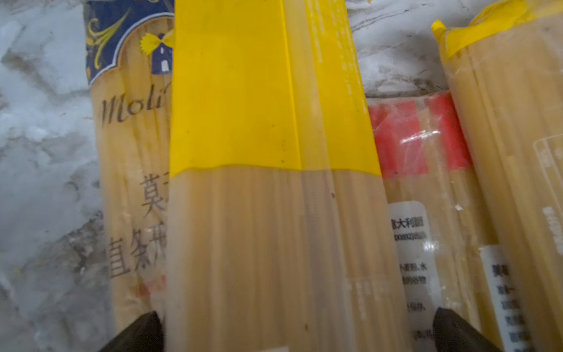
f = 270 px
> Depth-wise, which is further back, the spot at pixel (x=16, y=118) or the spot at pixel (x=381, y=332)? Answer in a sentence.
Of the spot at pixel (x=16, y=118) and the spot at pixel (x=381, y=332), the one with the larger depth is the spot at pixel (x=16, y=118).
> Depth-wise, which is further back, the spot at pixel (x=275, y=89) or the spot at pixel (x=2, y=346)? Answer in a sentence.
Of the spot at pixel (x=275, y=89) and the spot at pixel (x=2, y=346), the one with the larger depth is the spot at pixel (x=2, y=346).
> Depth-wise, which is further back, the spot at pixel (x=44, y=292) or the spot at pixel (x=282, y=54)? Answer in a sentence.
Of the spot at pixel (x=44, y=292) and the spot at pixel (x=282, y=54), the one with the larger depth is the spot at pixel (x=44, y=292).
